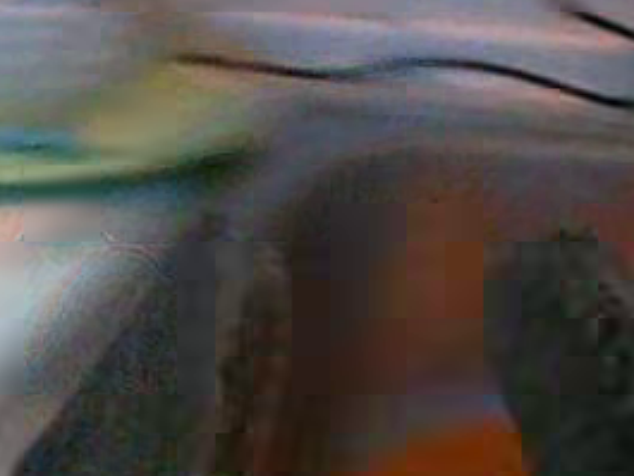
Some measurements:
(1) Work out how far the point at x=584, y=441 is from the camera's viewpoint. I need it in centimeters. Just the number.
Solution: 7.9
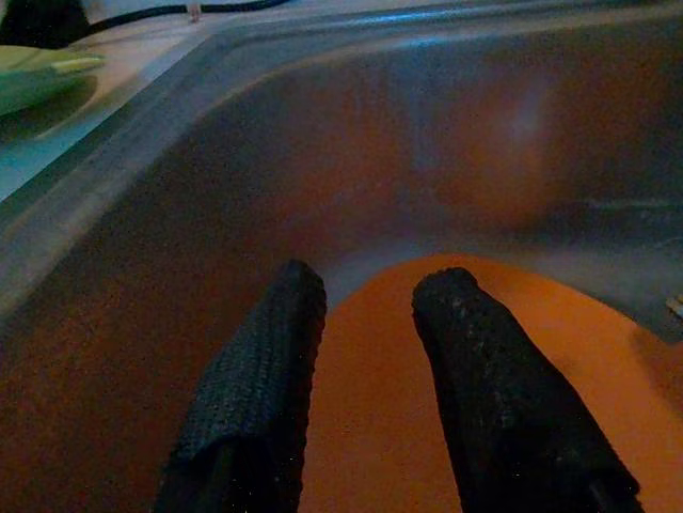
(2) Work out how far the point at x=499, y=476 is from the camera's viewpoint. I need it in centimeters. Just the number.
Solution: 6.0
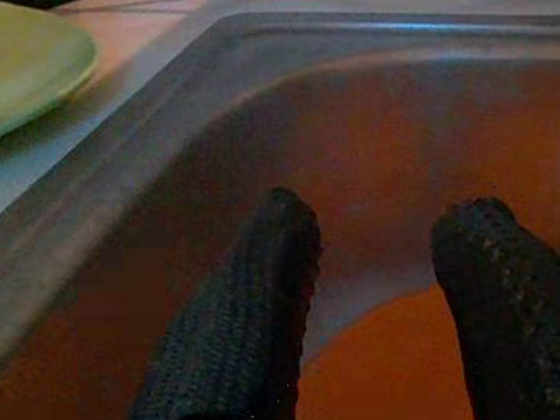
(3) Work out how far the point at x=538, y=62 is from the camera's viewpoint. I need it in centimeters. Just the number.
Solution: 27.0
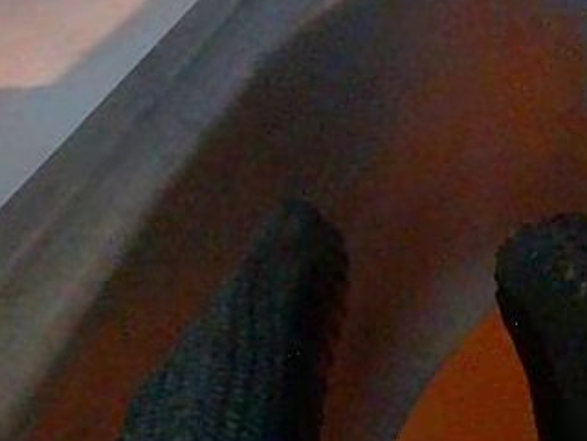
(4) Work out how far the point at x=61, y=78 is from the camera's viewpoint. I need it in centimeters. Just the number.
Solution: 24.7
